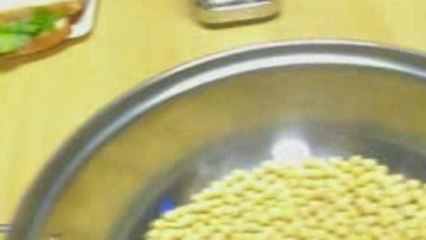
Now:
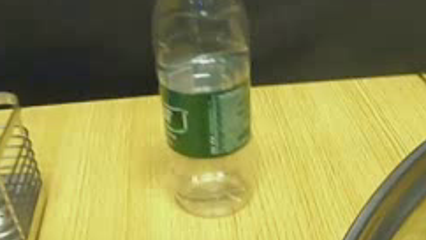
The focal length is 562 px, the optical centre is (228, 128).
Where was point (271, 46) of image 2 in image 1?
out of view
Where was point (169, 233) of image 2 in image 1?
out of view
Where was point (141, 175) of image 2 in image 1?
out of view
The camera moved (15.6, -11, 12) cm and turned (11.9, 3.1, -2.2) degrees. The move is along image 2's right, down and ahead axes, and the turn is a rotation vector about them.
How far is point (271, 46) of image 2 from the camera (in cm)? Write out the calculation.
Match in image 1: out of view, so can't triangulate
Depth by eye ≈ 61.1 cm
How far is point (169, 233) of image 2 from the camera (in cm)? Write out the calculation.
Match in image 1: out of view, so can't triangulate
Depth by eye ≈ 37.3 cm
